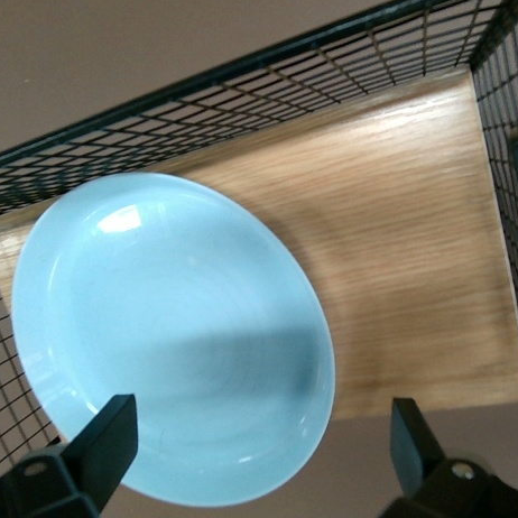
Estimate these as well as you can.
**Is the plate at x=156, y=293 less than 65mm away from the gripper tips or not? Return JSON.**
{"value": false}

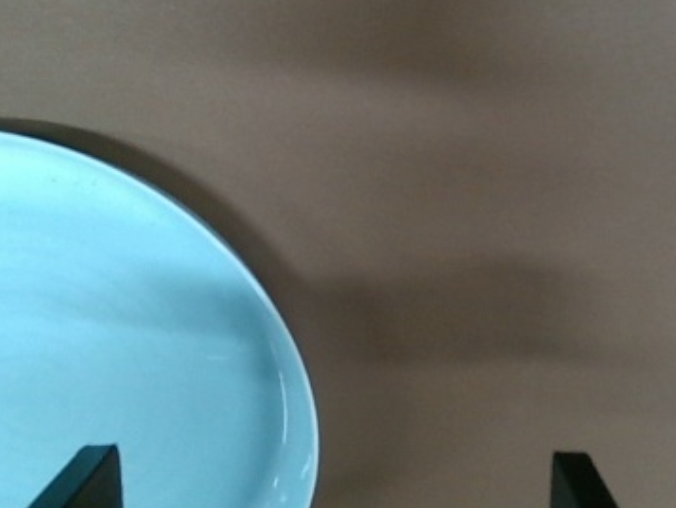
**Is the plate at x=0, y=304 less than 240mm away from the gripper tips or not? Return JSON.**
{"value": true}

